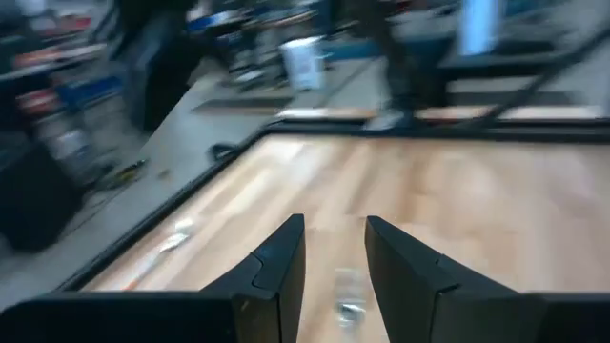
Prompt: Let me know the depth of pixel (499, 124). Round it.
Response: Its depth is about 2 feet.

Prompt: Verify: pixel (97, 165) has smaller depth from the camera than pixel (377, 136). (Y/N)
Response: N

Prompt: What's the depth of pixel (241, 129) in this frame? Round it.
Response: Looks like 11 feet.

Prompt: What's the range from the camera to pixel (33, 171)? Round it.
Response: 7 feet.

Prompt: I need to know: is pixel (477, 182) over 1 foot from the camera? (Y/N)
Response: Y

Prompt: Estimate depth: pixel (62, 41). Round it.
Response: I'd say 9 feet.

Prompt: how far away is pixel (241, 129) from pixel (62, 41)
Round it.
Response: Around 6 feet, point to point.

